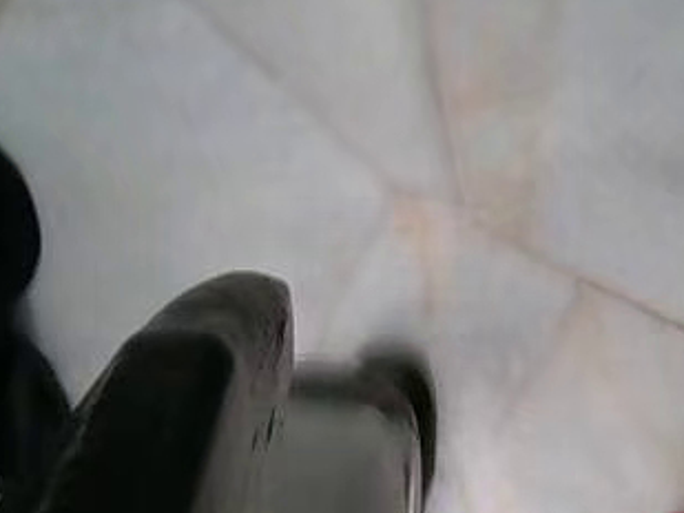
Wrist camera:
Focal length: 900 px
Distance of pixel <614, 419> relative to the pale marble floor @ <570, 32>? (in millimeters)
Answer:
I'd say 271 millimetres.
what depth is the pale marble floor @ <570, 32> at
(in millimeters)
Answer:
I'd say 614 millimetres.
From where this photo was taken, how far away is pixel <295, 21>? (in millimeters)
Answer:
Roughly 635 millimetres from the viewpoint.
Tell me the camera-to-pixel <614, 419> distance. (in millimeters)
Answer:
Roughly 617 millimetres.
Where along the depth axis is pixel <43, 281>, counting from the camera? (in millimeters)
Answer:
About 667 millimetres.
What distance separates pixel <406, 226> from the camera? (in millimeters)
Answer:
About 630 millimetres from the camera.
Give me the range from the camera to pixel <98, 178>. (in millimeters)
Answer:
Its depth is about 657 millimetres.
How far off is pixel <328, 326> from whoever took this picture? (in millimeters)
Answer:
It's 639 millimetres away.
